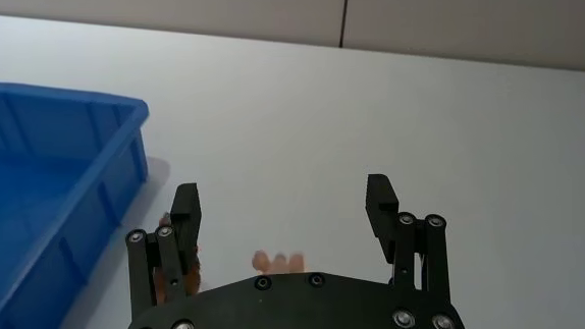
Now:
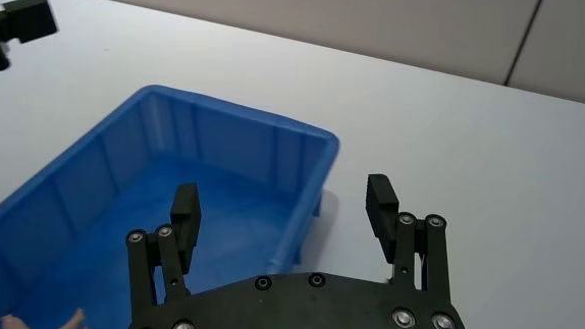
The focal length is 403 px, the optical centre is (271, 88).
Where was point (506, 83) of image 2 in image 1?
[340, 44]
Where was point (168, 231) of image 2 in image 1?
on the gripper
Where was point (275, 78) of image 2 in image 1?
[123, 67]
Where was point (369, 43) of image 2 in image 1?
[217, 24]
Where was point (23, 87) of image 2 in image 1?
out of view
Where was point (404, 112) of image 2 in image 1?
[244, 81]
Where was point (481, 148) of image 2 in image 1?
[309, 101]
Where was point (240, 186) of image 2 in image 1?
[70, 169]
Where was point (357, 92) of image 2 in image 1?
[202, 69]
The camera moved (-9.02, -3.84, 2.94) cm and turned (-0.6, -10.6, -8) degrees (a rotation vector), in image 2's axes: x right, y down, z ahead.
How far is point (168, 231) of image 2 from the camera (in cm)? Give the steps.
Same point in image 1: it moves with the camera, so can't triangulate
Depth ≈ 14.8 cm
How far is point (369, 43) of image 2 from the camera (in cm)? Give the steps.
Same point in image 1: (217, 24)
Lens distortion: small
With the camera's turn undone = (217, 24) rotated by (0.6, 10.6, 8) degrees = (301, 18)
Disparity in x = 301 - 369 = -68 px
Pixels from centre = 301 - 271 = 30 px
Depth = (focal length × move right - pixels from centre × move ahead) / disparity = (403 × (-9.02) - 30 × 2.94) / (-68) = (-3635.06 - 88.2) / (-68) = -3723.26 / (-68) = 54.8 cm
